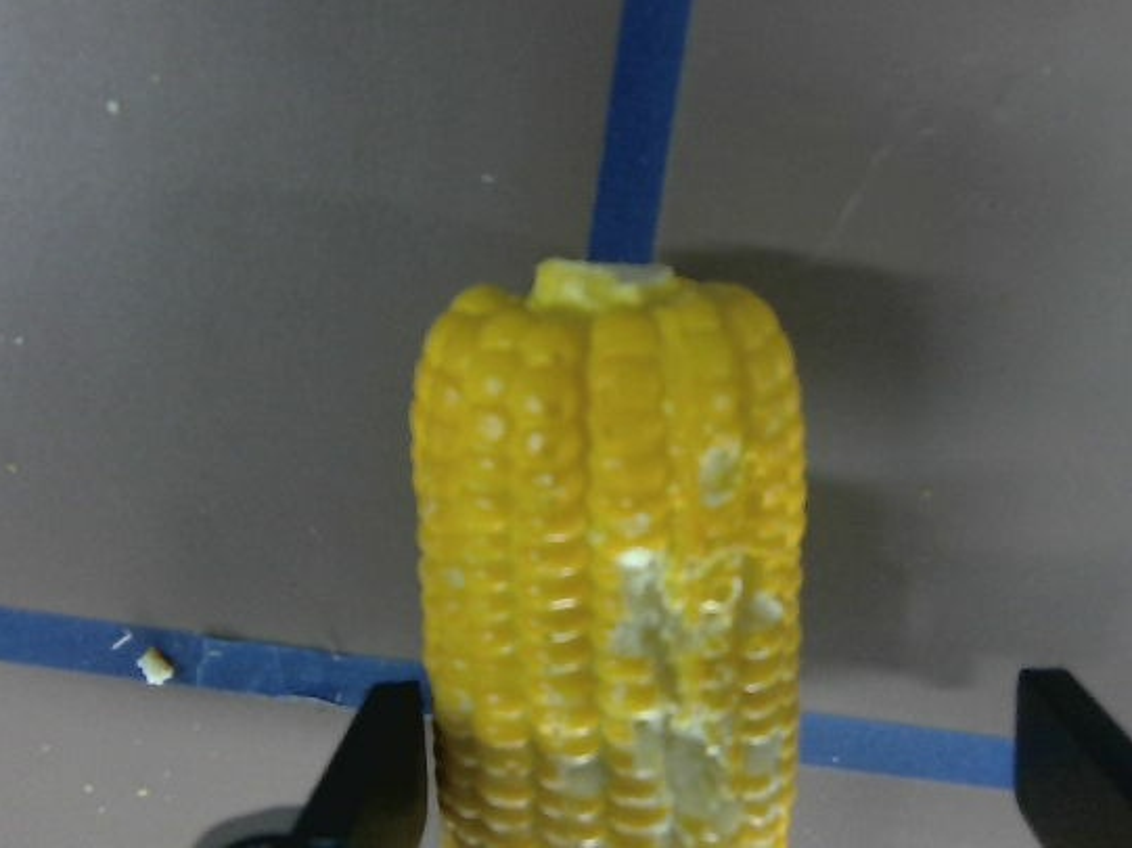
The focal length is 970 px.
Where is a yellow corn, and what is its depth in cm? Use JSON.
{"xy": [612, 428], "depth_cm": 11.0}
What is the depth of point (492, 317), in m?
0.118
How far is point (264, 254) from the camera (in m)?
0.150
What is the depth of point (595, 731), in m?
0.115
